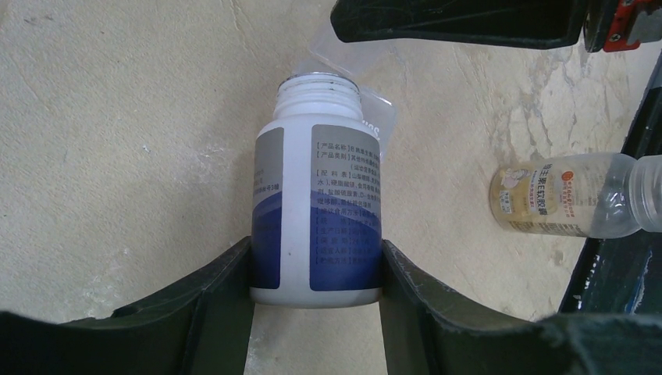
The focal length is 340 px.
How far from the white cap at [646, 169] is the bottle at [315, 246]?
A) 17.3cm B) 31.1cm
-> A
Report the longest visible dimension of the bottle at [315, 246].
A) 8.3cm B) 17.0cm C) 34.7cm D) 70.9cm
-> A
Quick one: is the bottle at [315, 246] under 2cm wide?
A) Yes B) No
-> B
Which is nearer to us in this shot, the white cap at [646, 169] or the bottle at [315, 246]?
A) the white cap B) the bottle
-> B
